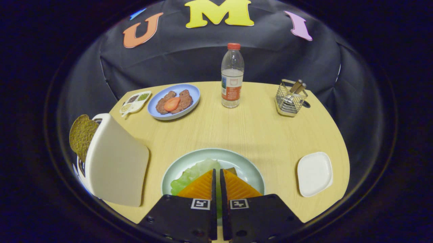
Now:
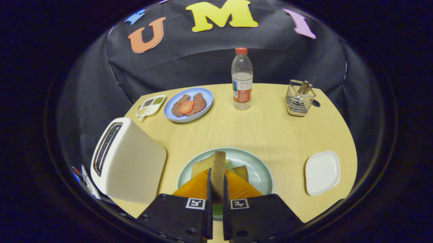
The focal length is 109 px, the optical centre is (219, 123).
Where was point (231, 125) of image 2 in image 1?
[218, 123]
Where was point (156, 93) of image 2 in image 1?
[142, 90]
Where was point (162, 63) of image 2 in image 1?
[152, 58]
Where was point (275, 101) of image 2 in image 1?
[264, 100]
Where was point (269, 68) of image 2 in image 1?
[259, 68]
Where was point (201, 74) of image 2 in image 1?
[190, 70]
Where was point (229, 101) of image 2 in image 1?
[216, 99]
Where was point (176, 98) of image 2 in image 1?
[161, 94]
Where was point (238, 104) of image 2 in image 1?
[227, 102]
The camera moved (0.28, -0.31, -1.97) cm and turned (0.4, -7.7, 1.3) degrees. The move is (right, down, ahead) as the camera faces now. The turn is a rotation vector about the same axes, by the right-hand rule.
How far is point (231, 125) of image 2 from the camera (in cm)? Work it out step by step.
Same point in image 1: (218, 123)
Lens distortion: small
Corrected for the turn = (218, 123) rotated by (-0.4, 7.7, -1.3) degrees = (233, 124)
Parallax in x = 233 − 231 = 2 px, too small to triangulate
Estimated depth ≈ 33.5 cm
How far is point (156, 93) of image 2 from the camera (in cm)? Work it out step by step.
Same point in image 1: (142, 90)
Lens distortion: too large to triangulate
Estimated depth ≈ 58.3 cm
